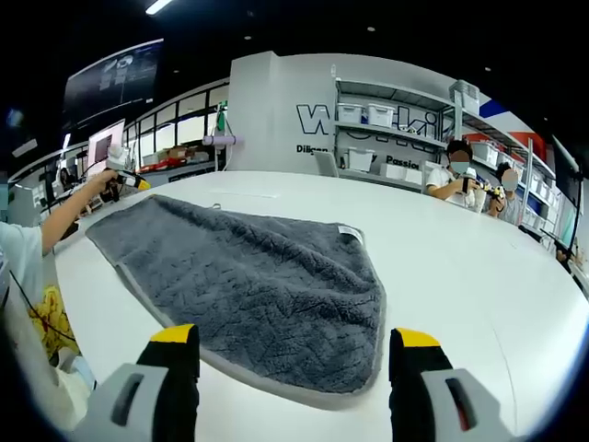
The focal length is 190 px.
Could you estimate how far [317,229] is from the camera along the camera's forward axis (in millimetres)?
326

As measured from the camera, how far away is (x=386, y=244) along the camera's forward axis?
320 millimetres

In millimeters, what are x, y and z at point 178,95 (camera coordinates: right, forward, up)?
(-2685, 2904, 3237)

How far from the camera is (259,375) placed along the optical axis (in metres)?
0.111

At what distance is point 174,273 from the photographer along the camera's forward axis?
0.204 metres

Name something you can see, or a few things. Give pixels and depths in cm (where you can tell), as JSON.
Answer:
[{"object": "table", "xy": [460, 267]}, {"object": "small white tag", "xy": [348, 231], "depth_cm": 29.2}]

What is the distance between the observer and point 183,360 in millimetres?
63

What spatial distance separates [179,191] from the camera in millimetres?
668

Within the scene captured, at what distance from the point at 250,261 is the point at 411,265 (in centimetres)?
23.7

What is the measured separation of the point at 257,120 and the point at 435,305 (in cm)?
296.5

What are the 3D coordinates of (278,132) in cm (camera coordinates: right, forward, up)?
(-24.6, 249.9, 151.3)

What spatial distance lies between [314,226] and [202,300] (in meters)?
0.222

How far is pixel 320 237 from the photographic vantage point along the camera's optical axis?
1.003 feet

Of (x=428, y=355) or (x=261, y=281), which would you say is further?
(x=261, y=281)

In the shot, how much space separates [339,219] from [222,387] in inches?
14.98

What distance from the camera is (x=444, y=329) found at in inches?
5.60

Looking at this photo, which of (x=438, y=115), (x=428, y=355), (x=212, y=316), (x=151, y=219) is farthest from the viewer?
(x=438, y=115)

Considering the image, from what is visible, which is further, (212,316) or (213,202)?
(213,202)
